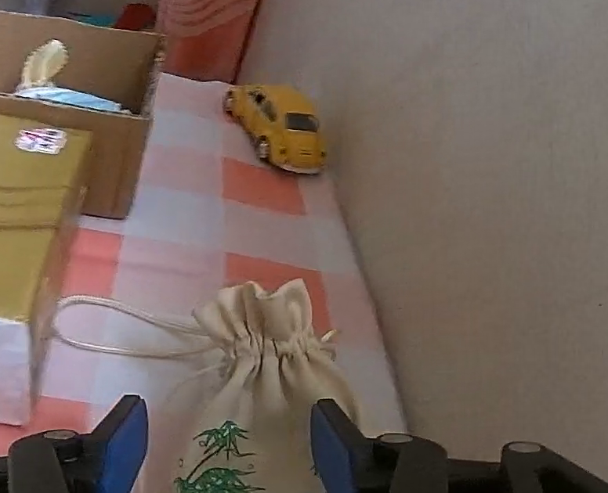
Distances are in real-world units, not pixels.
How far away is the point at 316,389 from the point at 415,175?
0.21 meters

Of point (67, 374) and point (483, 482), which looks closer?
point (483, 482)

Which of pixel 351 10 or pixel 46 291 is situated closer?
pixel 46 291

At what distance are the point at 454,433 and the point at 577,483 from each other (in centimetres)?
16.5

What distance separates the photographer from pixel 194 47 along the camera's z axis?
2.835 ft

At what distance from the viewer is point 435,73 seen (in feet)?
1.02

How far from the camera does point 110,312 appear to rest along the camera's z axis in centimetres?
25.2

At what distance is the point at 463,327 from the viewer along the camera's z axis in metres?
0.25

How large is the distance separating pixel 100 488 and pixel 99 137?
0.22 metres

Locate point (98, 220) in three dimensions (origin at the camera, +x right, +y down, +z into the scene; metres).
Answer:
(-0.111, -0.015, 0.303)

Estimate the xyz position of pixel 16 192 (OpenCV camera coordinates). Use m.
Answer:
(-0.108, -0.021, 0.202)

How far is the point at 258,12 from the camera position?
86.3 cm

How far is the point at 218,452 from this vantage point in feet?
0.41

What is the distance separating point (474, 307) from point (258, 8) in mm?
756

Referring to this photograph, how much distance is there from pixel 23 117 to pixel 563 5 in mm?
251

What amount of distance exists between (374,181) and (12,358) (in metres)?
0.25

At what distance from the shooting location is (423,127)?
12.50 inches

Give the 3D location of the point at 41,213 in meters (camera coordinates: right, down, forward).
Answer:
(-0.096, -0.013, 0.198)

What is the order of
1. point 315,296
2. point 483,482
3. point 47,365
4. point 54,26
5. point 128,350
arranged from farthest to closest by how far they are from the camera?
point 54,26, point 315,296, point 128,350, point 47,365, point 483,482

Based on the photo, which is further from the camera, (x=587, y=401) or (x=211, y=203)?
(x=211, y=203)

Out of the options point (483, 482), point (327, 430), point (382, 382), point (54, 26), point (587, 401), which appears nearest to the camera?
point (483, 482)

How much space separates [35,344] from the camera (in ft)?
0.58

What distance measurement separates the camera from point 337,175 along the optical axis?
0.42 meters
